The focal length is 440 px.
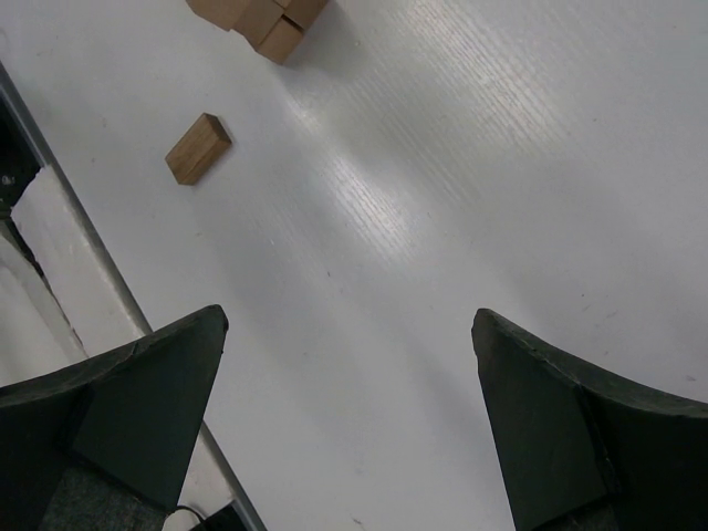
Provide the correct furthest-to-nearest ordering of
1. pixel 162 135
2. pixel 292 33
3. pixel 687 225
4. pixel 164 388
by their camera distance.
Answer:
pixel 162 135 > pixel 292 33 > pixel 687 225 > pixel 164 388

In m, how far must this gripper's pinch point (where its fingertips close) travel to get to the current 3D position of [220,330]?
0.044

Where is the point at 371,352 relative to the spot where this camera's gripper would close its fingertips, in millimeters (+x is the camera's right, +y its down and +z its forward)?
(11, 47, 173)

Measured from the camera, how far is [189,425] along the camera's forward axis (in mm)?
122

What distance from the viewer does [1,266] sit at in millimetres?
536

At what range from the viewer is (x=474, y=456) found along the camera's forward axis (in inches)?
11.61

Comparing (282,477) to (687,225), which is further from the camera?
(282,477)

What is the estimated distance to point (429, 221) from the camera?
0.296 meters

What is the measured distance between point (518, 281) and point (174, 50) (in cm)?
35.0

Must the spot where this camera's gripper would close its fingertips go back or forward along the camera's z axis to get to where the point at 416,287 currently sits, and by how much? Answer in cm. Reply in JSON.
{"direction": "forward", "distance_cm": 15.4}

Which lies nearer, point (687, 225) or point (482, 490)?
point (687, 225)

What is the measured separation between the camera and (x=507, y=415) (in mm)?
113

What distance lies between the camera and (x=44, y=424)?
0.221 ft

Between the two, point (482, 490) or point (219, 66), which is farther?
point (219, 66)

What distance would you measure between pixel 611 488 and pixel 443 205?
237 mm

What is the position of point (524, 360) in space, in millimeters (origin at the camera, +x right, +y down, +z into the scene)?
(37, 22, 100)

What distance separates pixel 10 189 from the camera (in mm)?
496

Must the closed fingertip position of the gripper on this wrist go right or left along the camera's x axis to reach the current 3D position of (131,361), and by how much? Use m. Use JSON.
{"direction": "left", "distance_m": 0.046}

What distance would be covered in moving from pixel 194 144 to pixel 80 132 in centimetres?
17.9

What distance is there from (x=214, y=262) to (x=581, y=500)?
0.352 meters

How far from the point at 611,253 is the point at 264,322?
0.258m

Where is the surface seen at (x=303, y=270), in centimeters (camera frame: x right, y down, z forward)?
(-4.7, 0.6, 34.2)

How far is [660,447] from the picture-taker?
0.055 m

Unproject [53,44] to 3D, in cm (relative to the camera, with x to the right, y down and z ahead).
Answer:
(-32.7, -23.1, 45.4)

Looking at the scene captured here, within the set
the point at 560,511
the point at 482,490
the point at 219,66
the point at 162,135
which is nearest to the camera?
the point at 560,511

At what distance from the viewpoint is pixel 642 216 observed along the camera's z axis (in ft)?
0.796

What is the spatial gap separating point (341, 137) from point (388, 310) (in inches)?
5.15
